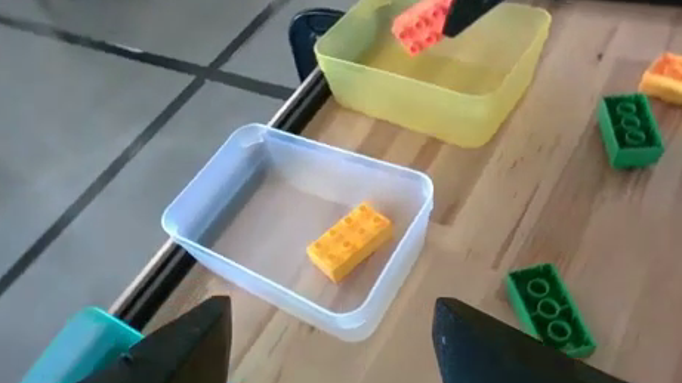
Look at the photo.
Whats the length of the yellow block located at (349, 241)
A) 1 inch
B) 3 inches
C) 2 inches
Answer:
B
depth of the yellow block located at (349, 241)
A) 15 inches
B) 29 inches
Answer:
A
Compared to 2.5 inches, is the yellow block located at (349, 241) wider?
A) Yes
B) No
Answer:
B
